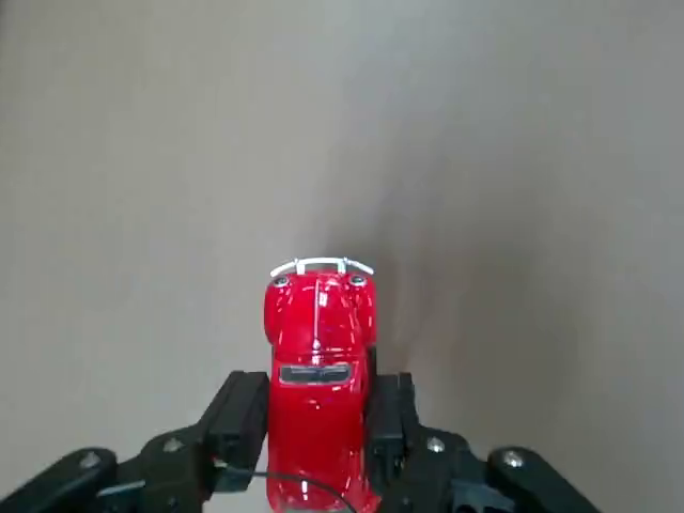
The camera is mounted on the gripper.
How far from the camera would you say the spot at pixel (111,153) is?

Looks like 257 millimetres.

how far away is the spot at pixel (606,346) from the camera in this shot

I'd say 242 millimetres.

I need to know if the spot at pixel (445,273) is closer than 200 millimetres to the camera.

No

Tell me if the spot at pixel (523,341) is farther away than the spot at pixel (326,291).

Yes

